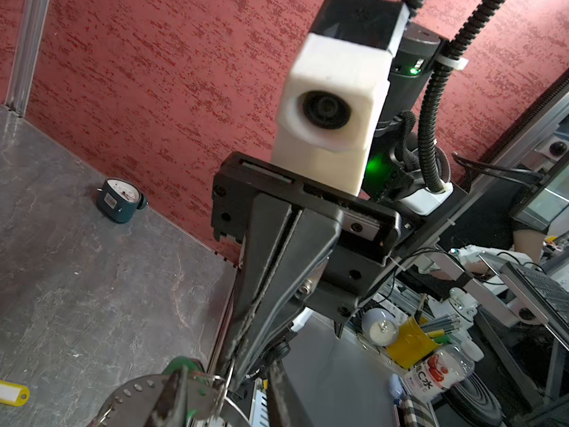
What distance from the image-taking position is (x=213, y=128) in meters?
0.722

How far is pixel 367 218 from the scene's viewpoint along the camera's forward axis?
0.175 meters

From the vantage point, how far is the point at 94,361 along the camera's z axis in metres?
0.405

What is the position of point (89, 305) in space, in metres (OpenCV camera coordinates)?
(-0.319, 0.141, 0.455)

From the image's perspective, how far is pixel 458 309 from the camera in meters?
1.305

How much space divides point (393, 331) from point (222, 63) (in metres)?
0.765

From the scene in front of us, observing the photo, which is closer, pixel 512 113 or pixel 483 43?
pixel 483 43

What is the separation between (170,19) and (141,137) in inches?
10.52

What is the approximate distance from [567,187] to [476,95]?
0.223 metres

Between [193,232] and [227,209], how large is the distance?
698 millimetres

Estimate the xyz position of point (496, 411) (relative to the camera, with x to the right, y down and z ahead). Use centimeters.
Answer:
(83.8, 75.3, 145.6)

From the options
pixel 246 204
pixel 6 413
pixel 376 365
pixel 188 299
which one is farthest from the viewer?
pixel 376 365

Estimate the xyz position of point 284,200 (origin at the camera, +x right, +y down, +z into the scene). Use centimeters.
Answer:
(-0.2, -0.7, 16.3)

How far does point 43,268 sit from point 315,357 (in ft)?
1.906

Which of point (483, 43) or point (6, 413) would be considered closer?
point (6, 413)

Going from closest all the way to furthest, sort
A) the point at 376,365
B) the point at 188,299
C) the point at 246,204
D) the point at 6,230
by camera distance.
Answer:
1. the point at 246,204
2. the point at 6,230
3. the point at 188,299
4. the point at 376,365

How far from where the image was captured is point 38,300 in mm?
405

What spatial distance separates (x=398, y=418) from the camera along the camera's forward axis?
2.452 ft

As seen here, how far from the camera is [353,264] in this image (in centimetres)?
18.8

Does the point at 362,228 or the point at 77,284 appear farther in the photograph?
the point at 77,284

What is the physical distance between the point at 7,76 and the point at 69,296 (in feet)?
1.964

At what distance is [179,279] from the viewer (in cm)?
62.7

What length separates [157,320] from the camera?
52.1cm
